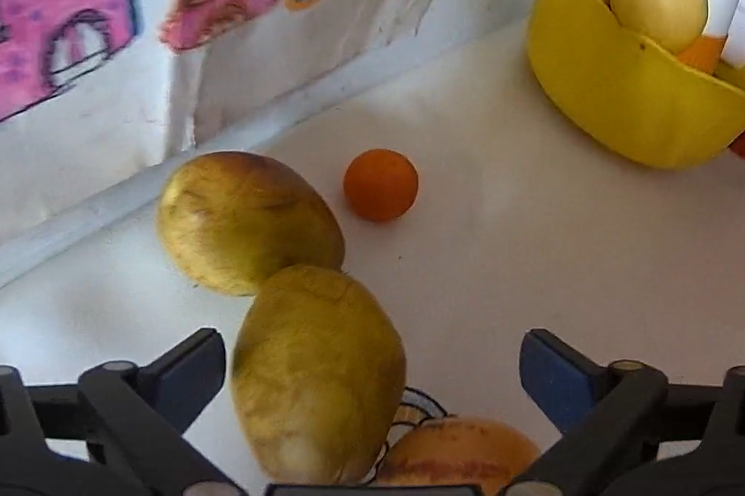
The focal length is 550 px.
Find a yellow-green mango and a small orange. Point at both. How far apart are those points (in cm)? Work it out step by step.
Yellow-green mango: pixel (318, 372), depth ≈ 14.0 cm
Small orange: pixel (381, 185), depth ≈ 23.5 cm
Offset in the image plane ≈ 5.5 cm
Depth offset = 23.5 - 14.0 = 9.5 cm
Straight-line distance = sqrt(offset in the image plane^2 + depth offset^2) = sqrt(5.5^2 + 9.5^2) = 11.0 cm
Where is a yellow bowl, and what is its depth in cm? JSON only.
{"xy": [649, 113], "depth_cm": 28.9}
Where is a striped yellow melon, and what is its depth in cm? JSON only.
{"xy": [460, 454], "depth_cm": 13.9}
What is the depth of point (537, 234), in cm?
27.2
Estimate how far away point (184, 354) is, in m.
0.113
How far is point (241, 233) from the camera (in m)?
0.171
